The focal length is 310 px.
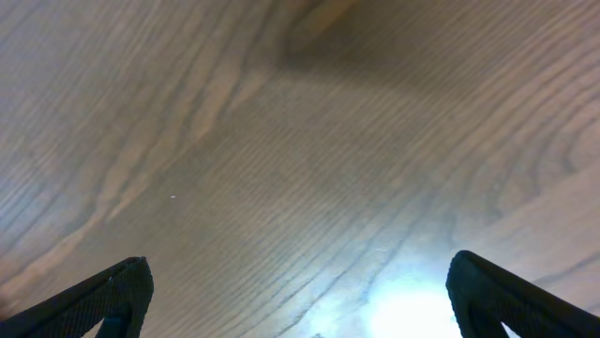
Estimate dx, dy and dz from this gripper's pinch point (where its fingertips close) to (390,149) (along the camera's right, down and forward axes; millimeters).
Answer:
(66, -48, 121)

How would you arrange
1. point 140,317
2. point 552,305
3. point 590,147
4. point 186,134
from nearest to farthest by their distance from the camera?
point 552,305 → point 140,317 → point 590,147 → point 186,134

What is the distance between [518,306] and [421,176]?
0.152 meters

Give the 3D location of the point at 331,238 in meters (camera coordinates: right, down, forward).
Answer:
(0.026, 0.053, 0.230)

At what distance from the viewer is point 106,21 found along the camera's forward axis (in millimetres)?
259

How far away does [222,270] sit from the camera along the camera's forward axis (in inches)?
9.91

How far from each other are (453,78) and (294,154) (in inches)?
4.77

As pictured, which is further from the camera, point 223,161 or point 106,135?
point 106,135

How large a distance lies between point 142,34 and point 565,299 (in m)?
0.368

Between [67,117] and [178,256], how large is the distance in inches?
6.42

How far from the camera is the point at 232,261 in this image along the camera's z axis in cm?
24.9

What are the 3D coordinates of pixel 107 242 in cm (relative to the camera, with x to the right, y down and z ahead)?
(-17.3, 6.8, 27.5)

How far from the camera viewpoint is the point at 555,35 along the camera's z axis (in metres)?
0.189

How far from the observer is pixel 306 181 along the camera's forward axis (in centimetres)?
23.1

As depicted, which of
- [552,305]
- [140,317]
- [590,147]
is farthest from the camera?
[590,147]

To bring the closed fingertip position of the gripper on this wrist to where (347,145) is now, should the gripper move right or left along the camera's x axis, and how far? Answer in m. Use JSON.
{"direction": "right", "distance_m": 0.037}

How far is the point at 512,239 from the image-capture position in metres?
0.202

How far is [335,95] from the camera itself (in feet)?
0.726

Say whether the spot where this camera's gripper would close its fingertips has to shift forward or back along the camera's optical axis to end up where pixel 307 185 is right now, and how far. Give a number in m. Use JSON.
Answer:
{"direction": "forward", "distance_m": 0.136}

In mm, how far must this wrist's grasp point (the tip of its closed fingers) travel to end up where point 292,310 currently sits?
166

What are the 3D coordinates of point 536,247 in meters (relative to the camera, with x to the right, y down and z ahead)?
(0.158, 0.053, 0.199)

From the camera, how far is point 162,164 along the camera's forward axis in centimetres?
25.7

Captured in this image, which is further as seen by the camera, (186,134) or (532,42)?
(186,134)

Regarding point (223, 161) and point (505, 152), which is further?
point (223, 161)

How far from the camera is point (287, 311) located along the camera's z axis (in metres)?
0.242

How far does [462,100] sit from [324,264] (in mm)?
152

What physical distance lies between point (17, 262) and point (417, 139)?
391mm
